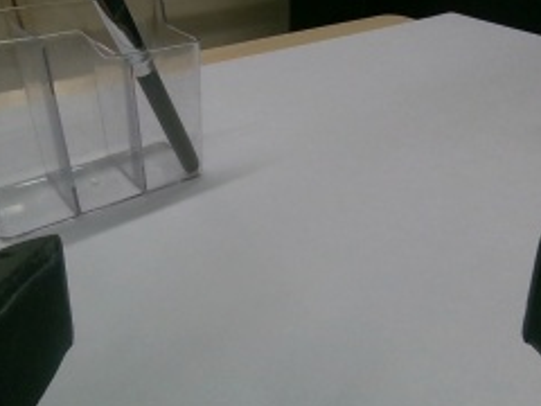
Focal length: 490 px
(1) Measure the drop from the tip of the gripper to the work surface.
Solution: The tips are 9.2 centimeters up.
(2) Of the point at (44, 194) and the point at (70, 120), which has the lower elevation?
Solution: It's the point at (44, 194).
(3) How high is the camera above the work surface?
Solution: The camera is at 16.6 centimeters.
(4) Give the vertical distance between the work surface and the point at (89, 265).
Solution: It's 0.0 centimeters up.
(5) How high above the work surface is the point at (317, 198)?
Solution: Its height is 0.0 centimeters.
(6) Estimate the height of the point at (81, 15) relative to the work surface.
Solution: It's 9.4 centimeters up.
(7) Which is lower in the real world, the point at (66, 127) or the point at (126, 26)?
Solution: The point at (66, 127) is lower.
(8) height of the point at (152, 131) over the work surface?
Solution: Its height is 4.1 centimeters.
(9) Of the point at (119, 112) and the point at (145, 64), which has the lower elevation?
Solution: The point at (119, 112) is lower.
